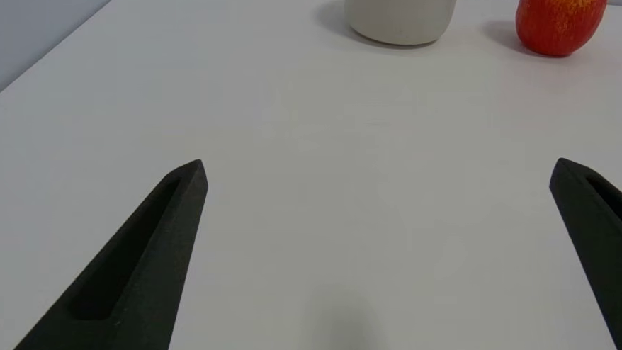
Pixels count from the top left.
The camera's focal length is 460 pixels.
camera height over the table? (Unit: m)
0.179 m

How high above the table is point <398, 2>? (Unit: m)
0.046 m

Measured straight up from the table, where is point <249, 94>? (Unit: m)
0.000 m

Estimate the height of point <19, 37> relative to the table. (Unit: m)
0.019 m

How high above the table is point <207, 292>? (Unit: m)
0.000 m

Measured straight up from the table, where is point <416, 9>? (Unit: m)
0.042 m

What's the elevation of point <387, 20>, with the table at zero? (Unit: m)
0.028 m

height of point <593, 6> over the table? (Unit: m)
0.054 m

